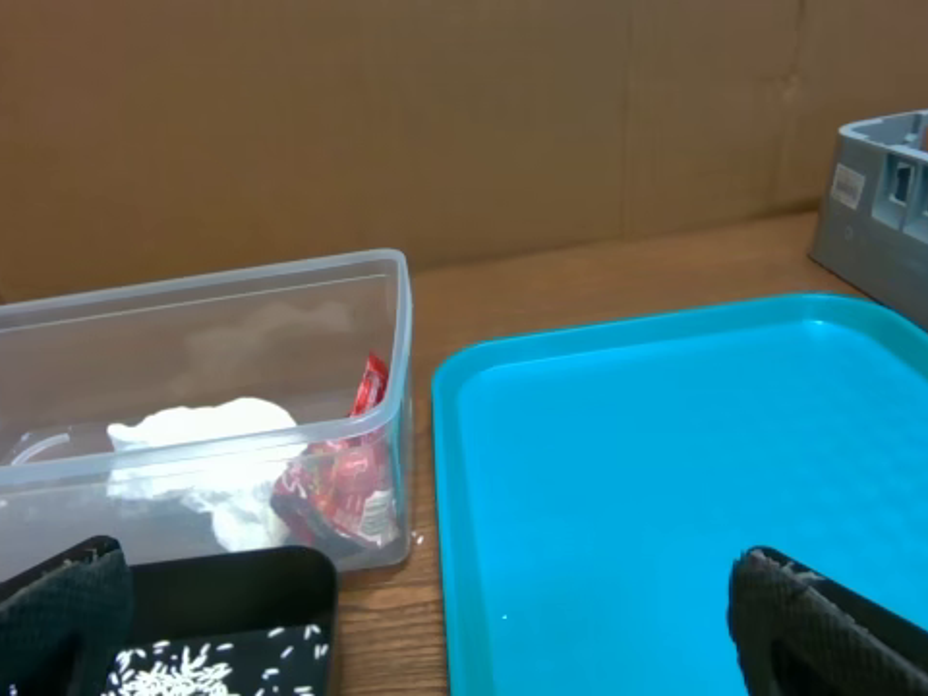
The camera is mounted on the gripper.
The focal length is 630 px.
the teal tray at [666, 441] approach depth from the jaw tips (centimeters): 22.3
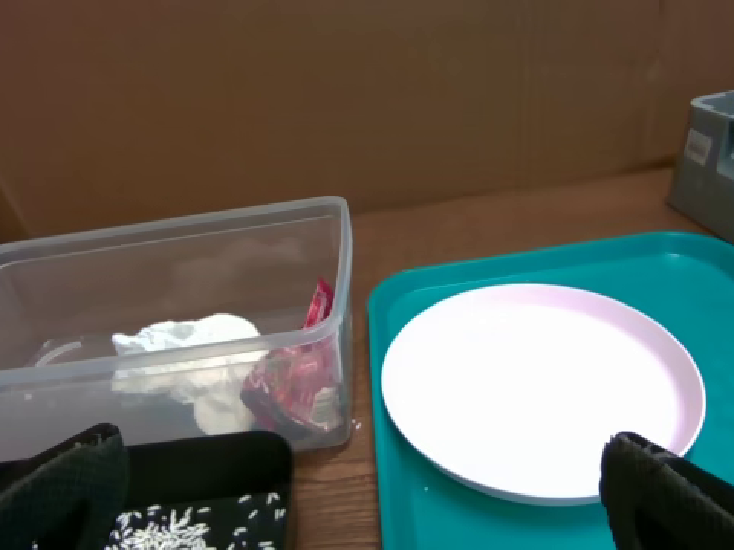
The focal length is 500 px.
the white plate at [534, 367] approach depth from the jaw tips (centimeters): 20.1
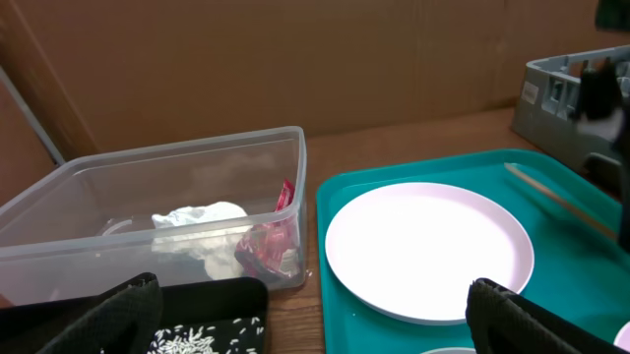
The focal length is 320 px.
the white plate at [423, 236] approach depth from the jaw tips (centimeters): 20.0
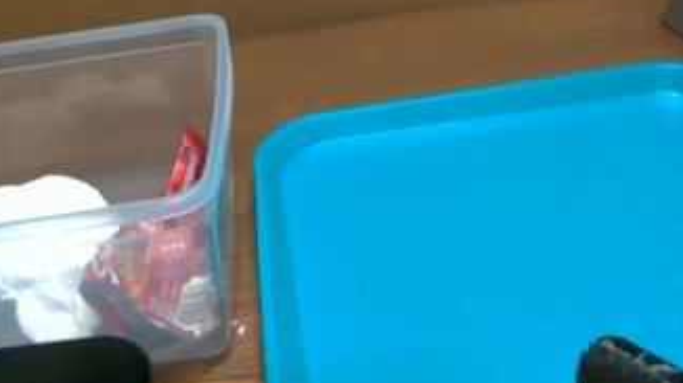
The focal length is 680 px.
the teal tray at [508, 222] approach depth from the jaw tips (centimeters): 22.3
